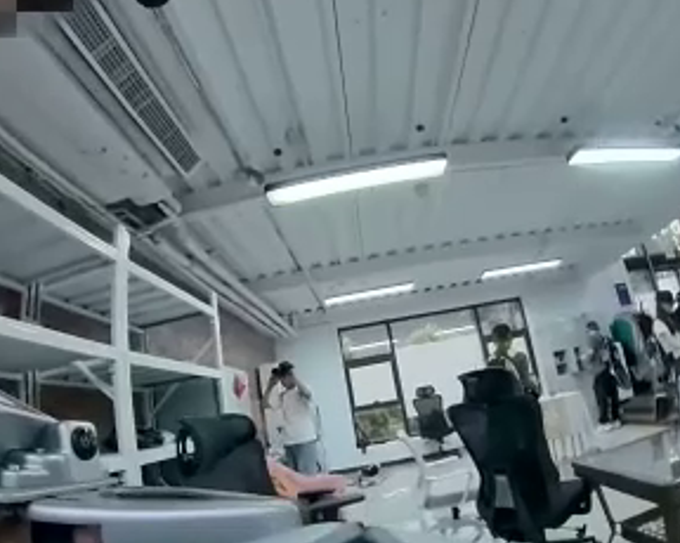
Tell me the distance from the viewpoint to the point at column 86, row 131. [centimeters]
148.1 cm.
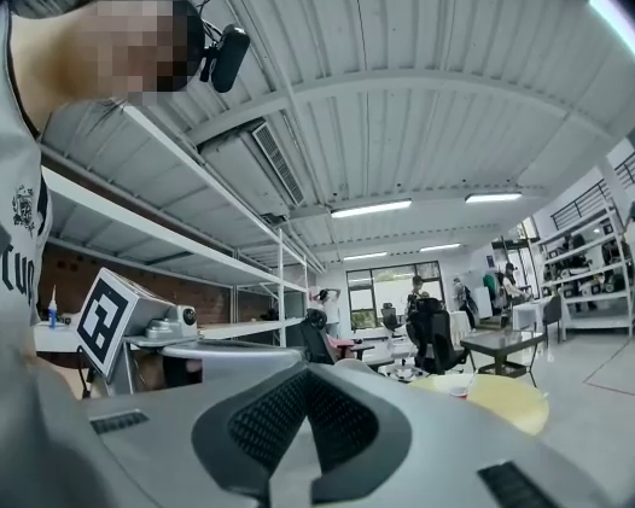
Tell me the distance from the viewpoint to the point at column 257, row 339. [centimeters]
196.9 cm.
